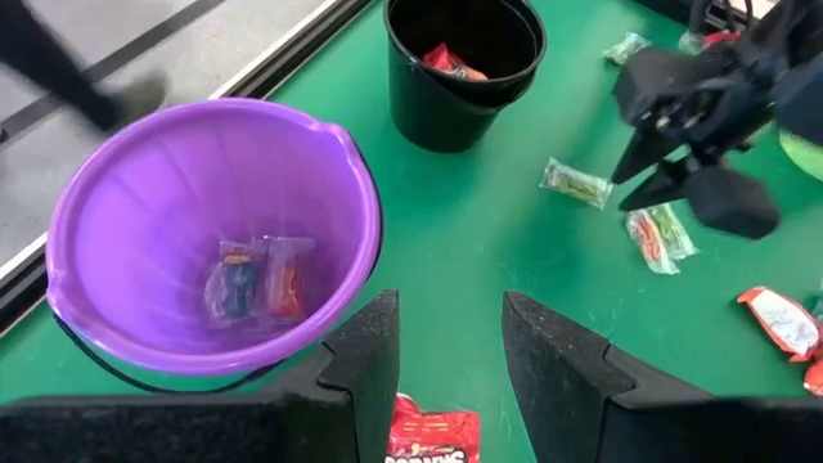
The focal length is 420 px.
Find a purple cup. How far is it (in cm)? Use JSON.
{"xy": [193, 193], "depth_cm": 29.4}
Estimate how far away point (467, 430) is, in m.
0.310
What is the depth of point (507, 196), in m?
0.426
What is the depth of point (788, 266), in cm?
44.1
